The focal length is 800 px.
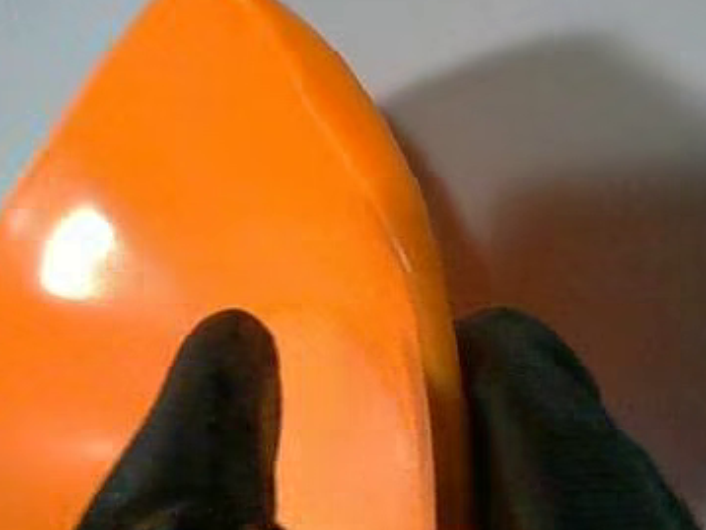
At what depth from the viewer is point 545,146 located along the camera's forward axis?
14.5 centimetres

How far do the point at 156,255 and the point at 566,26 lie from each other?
10.8 cm

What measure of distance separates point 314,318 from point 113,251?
0.233ft

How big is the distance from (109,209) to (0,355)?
0.06m

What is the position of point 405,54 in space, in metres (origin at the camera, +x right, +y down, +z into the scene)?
(0.011, -0.047, 0.181)

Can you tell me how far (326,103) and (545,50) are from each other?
66 millimetres

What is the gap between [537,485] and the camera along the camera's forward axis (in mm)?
69

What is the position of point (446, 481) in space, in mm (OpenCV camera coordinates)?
(9, 21, 77)

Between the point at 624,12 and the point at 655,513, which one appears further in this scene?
the point at 624,12

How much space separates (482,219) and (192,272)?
74 millimetres

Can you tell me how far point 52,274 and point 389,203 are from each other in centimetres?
14.8

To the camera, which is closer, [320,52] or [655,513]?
[655,513]

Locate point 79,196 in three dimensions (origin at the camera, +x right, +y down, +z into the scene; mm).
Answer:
(-70, -18, 202)

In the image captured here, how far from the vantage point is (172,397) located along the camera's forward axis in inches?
3.18

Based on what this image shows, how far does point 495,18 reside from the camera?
0.16 meters

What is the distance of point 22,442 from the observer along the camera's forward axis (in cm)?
21.3

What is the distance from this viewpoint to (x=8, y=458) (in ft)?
0.70

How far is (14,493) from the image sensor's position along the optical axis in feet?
0.69

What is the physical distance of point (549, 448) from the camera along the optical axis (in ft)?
0.24

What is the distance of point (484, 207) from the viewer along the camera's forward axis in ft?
0.50
